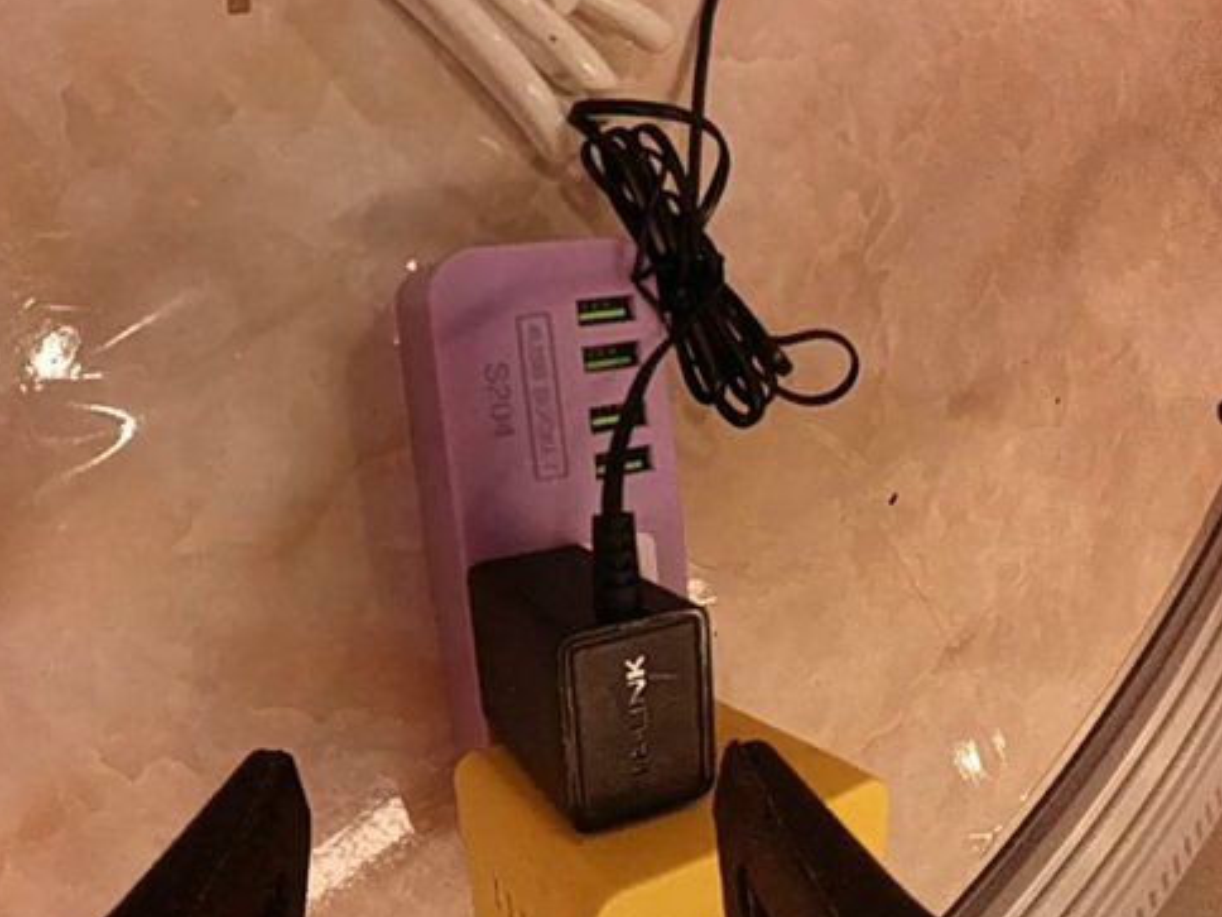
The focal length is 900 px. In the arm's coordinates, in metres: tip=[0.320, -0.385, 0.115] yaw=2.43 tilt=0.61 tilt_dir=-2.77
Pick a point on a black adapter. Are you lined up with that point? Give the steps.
Black adapter: pixel (599, 708)
Where the gripper would land if lowered straight down: (362, 606)
Offset right in the picture ≈ 0.022 m
Offset up in the picture ≈ -0.001 m
Picture right, in the arm's axes = (cos(yaw), sin(yaw)) = (cos(2.43), sin(2.43)) = (-0.757, 0.653)
Picture up, in the arm's axes = (-sin(yaw), cos(yaw)) = (-0.653, -0.757)
Move = offset right · picture right + offset up · picture up = 0.022 · (-0.757, 0.653) + (-0.001) · (-0.653, -0.757) = (-0.016, 0.015) m
New position = tip + move = (0.320, -0.385) + (-0.016, 0.015) = (0.304, -0.370) m
Distance to move = √((-0.016)² + 0.015²) = 0.022 m
Lined up (within 0.02 m)? 0.022 ≥ 0.02, so no
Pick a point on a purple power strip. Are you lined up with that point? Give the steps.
Purple power strip: pixel (508, 438)
Where the gripper would land if lowered straight down: (362, 606)
Offset right in the picture ≈ 0.025 m
Offset up in the picture ≈ 0.039 m
Picture right, in the arm's axes = (cos(yaw), sin(yaw)) = (cos(2.43), sin(2.43)) = (-0.757, 0.653)
Picture up, in the arm's axes = (-sin(yaw), cos(yaw)) = (-0.653, -0.757)
Move = offset right · picture right + offset up · picture up = 0.025 · (-0.757, 0.653) + 0.039 · (-0.653, -0.757) = (-0.044, -0.013) m
New position = tip + move = (0.320, -0.385) + (-0.044, -0.013) = (0.276, -0.398) m
Distance to move = √((-0.044)² + (-0.013)²) = 0.046 m
Lined up (within 0.02 m)? 0.046 ≥ 0.02, so no
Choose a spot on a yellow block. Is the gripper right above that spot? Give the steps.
Yellow block: pixel (554, 887)
Where the gripper would land if lowered straight down: (362, 606)
Offset right in the picture ≈ 0.015 m
Offset up in the picture ≈ -0.031 m
Picture right, in the arm's axes = (cos(yaw), sin(yaw)) = (cos(2.43), sin(2.43)) = (-0.757, 0.653)
Picture up, in the arm's axes = (-sin(yaw), cos(yaw)) = (-0.653, -0.757)
Move = offset right · picture right + offset up · picture up = 0.015 · (-0.757, 0.653) + (-0.031) · (-0.653, -0.757) = (0.009, 0.033) m
New position = tip + move = (0.320, -0.385) + (0.009, 0.033) = (0.329, -0.352) m
Distance to move = √(0.009² + 0.033²) = 0.034 m
Lined up (within 0.02 m)? 0.034 ≥ 0.02, so no
